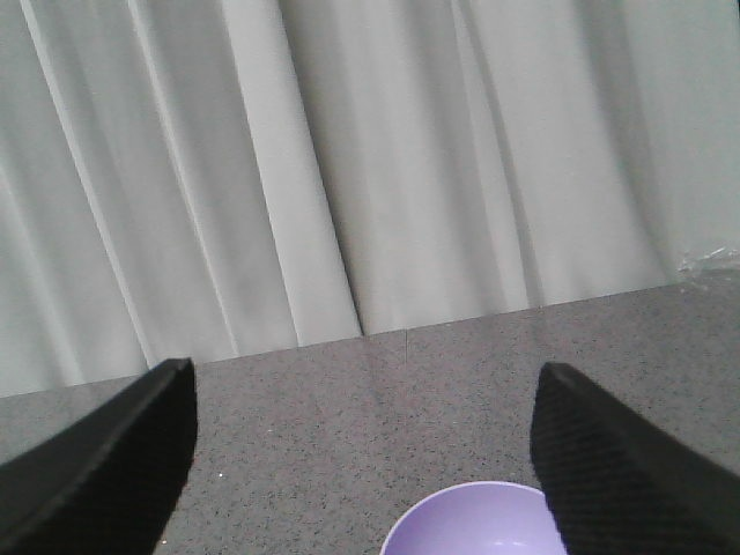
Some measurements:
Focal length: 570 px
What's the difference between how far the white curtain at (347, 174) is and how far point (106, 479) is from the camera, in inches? 27.4 in
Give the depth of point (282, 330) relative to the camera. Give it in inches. 32.9 in
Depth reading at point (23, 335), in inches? 34.2 in
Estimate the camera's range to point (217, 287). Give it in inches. 31.8 in
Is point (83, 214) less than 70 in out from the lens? yes
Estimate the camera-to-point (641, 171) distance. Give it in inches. 29.5 in
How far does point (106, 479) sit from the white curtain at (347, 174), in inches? 28.0 in
